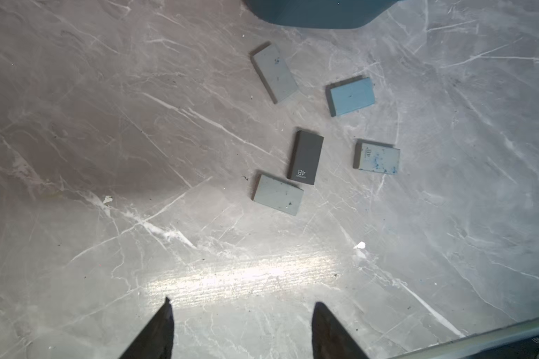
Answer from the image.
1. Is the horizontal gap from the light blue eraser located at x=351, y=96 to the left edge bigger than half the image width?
Yes.
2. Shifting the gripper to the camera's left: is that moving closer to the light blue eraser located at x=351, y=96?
No.
